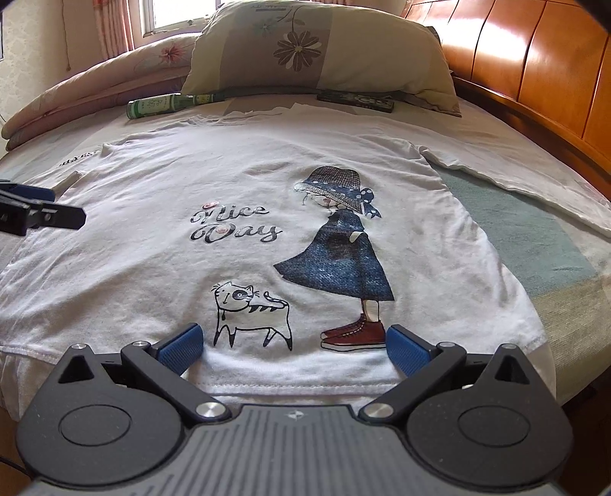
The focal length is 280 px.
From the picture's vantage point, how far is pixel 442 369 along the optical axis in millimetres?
72

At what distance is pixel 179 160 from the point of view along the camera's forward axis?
0.31m

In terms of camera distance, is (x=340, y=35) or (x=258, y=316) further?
(x=340, y=35)

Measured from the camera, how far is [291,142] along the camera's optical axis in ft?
1.05

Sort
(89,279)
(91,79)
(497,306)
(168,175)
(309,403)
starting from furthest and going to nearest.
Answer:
1. (91,79)
2. (168,175)
3. (89,279)
4. (497,306)
5. (309,403)

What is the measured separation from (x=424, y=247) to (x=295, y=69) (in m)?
0.55

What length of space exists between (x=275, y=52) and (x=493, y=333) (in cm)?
65.8

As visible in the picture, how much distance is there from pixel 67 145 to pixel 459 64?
1.28 meters

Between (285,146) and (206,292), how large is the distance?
21.6cm

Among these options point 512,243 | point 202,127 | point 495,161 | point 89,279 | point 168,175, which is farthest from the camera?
point 202,127

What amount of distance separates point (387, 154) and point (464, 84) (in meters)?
0.81

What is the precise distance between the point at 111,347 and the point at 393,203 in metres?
0.24

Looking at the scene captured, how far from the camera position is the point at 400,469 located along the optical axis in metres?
0.04

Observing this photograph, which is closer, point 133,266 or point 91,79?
point 133,266

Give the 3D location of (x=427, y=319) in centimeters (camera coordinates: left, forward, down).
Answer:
(-7.8, 15.4, 3.4)

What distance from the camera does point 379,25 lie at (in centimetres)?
48.3

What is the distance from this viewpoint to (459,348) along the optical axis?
0.08m

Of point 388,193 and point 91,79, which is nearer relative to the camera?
point 388,193

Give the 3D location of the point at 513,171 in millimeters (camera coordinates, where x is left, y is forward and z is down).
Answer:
(-303, 297, -127)

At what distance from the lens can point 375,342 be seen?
0.14 meters

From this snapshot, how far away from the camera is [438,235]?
8.12 inches

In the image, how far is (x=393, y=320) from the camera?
6.08 inches

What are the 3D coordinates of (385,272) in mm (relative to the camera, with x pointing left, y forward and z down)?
(-58, 180, 7)
